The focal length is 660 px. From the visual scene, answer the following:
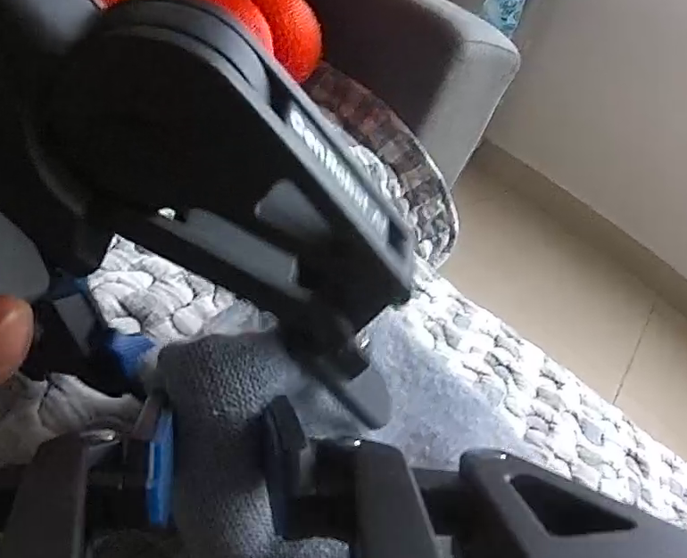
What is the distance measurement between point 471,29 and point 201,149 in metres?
0.55

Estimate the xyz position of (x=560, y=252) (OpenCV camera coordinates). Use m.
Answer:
(0.624, -0.069, 1.826)

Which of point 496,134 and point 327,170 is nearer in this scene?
point 327,170

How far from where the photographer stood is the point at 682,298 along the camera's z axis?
1883 millimetres

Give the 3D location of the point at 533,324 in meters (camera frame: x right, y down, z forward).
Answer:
(0.417, 0.099, 1.405)

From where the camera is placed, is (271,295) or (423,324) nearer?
(271,295)

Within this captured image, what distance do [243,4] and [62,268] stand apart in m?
0.40

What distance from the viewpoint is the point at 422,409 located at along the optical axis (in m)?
0.21

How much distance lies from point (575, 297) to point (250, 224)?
1.61 m

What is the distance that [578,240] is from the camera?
1.97 m

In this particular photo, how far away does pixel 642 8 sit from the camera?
1.75 metres

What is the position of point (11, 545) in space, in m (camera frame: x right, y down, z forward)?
(-0.034, 0.029, 0.060)

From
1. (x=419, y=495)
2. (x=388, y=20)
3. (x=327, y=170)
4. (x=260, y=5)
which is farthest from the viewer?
(x=388, y=20)

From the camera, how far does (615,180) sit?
194.5 cm

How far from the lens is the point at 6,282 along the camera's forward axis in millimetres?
118

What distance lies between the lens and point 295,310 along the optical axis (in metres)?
0.14

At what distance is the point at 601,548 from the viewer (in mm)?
65

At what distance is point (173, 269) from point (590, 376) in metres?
1.22

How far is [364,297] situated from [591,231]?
6.645 feet

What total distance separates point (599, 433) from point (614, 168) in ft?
5.87

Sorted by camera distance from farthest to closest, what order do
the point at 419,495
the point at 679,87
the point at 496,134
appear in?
1. the point at 496,134
2. the point at 679,87
3. the point at 419,495

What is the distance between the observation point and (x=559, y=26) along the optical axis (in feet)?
6.24

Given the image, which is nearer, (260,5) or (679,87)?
(260,5)
